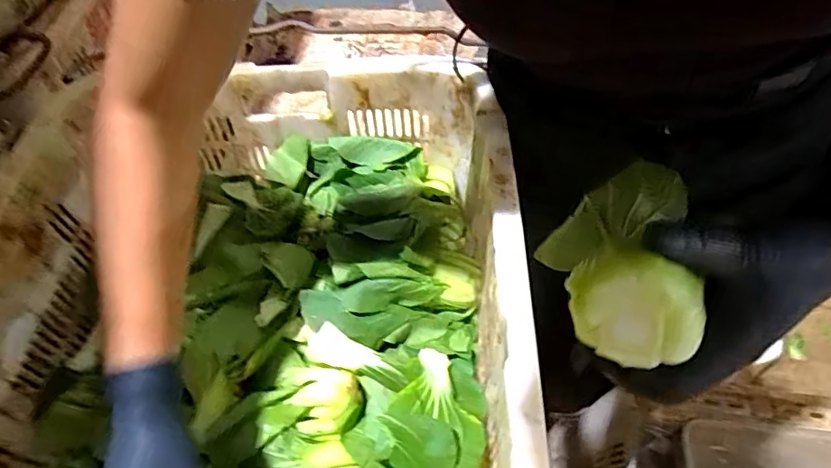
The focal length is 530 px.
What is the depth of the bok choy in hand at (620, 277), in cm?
28.1
